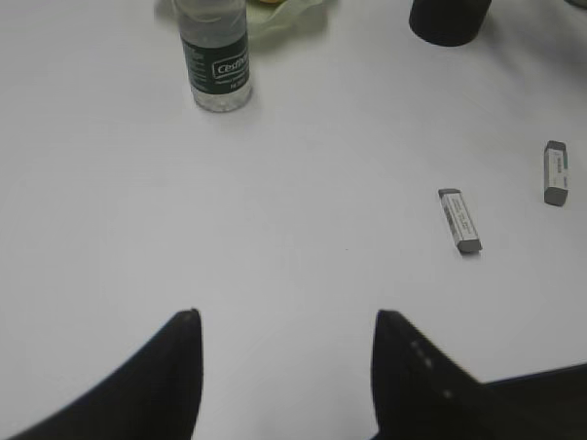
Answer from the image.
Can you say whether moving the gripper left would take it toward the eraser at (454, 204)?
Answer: nope
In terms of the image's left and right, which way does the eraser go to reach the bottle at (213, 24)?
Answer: left
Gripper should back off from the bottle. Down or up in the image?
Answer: down
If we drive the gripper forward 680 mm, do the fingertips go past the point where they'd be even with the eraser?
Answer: yep
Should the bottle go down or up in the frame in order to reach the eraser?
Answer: down
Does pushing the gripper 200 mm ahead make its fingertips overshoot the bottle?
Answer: nope
